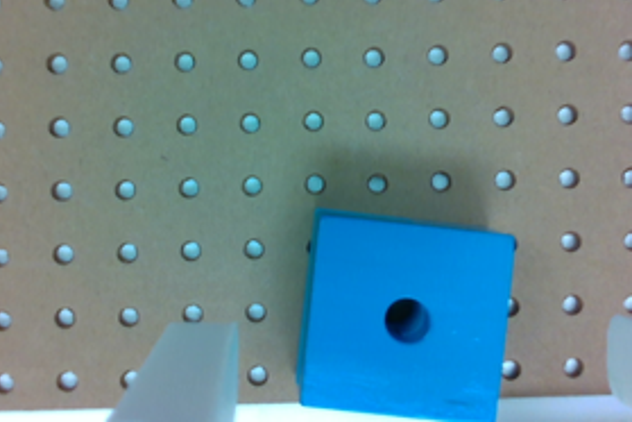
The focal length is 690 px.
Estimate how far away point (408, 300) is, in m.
0.272
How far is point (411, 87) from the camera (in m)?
0.278
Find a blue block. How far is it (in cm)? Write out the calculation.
Pixel: (404, 336)
Edges: (304, 306), (507, 329)
Span in the image = sqrt((507 - 304)^2 + (329 - 306)^2) = 204 px
Real span ≈ 7.2 cm
Depth = focal length * real span / span in the image = 690 * 7.2 / 204 = 24.4 cm
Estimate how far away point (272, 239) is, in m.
0.278
